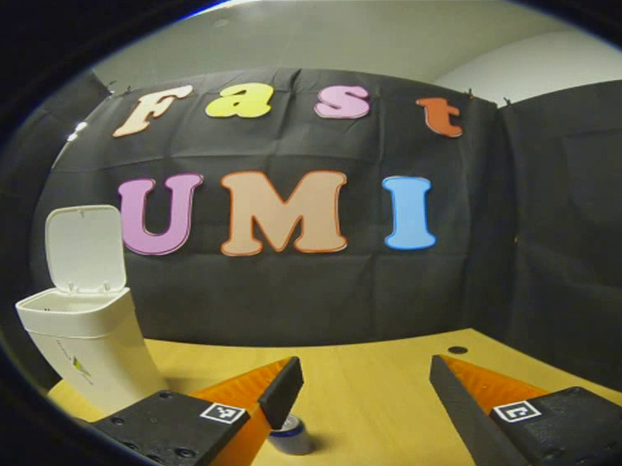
(1) distance from camera to the surface at column 472, row 177 in mm? Leave out the unit.
Solution: 771
(2) What's the depth to the surface at column 450, row 131 in mm? Leave out the unit.
Solution: 806
(3) Taking depth into account, what's the distance between the surface at column 195, row 332 and the surface at column 353, row 297 in mm? Leave out the unit.
Solution: 499
(4) Is the surface at column 195, row 332 more distant from the camera than 1000 mm? (yes/no)
Solution: No.
(5) How far is the surface at column 583, row 211 from me, looking through this camera in mm? Leave out the unit.
Solution: 461
(6) Compute the depth of the surface at column 277, row 255 in camera coordinates. Answer in mm. Leave out the unit.
Solution: 709
(7) distance from camera to the surface at column 356, row 205 in mm? Leave out the unit.
Solution: 734
